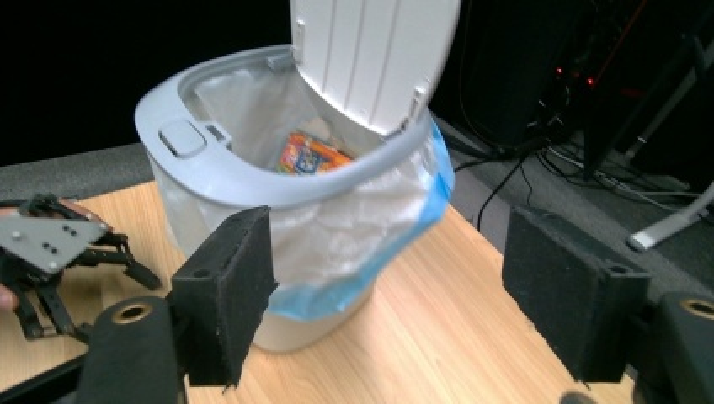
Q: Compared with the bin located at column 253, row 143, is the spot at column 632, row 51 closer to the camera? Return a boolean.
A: false
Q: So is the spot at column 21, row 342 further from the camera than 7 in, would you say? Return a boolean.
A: true
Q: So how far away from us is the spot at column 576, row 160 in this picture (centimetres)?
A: 187.2
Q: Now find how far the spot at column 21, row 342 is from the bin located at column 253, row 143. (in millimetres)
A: 314
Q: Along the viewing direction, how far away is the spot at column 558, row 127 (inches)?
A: 73.6
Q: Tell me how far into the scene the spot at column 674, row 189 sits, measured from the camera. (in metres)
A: 1.772
